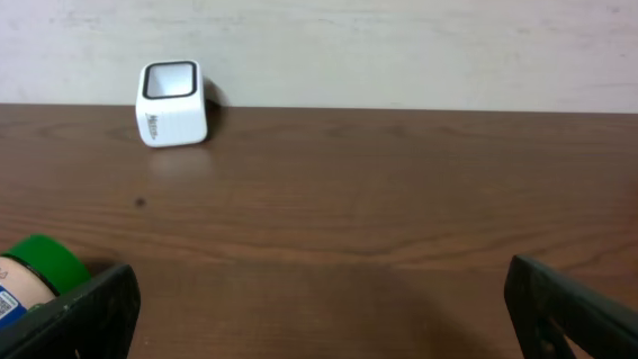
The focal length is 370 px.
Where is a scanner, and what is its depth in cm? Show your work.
Position in the image: (171, 101)
Edge pixels: (135, 107), (203, 100)
Apparent span = sqrt((203 - 135)^2 + (107 - 100)^2) = 68 px
Real span ≈ 8.6 cm
Distance from the camera = focal length * real span / apparent span = 370 * 8.6 / 68 = 46.8 cm
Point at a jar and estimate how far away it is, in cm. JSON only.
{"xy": [14, 279], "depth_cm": 22.3}
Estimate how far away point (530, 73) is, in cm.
54.4
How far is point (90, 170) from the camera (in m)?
0.448
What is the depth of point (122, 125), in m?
0.556
